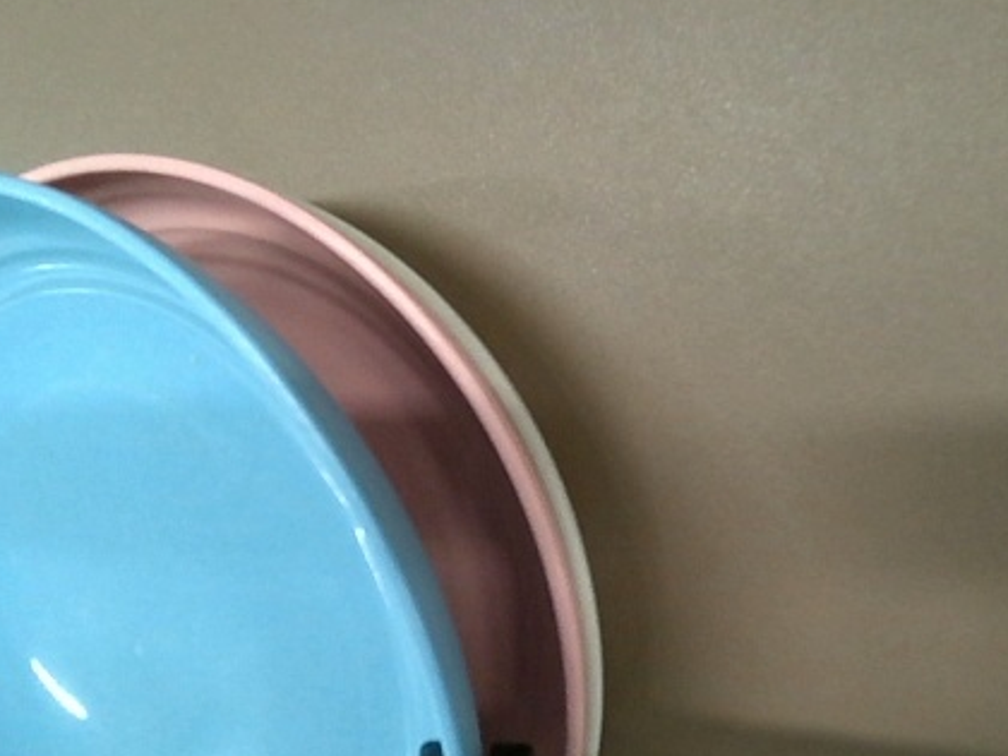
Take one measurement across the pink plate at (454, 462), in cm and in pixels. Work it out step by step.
Real size ≈ 12.1 cm
Edges: (174, 160), (601, 700)
Size in pixels = √((601 − 174)² + (700 − 160)²) = 688 px
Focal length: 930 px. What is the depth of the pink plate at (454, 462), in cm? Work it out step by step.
Depth = focal length × real size / size in pixels = 930 × 12.1 / 688 = 16.4 cm
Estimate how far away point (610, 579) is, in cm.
19.9
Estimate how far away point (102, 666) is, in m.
0.190
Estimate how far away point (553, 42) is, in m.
0.187
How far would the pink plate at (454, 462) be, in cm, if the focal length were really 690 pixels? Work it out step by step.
Depth = focal length × real size / size in pixels = 690 × 12.1 / 688 = 12.1 cm
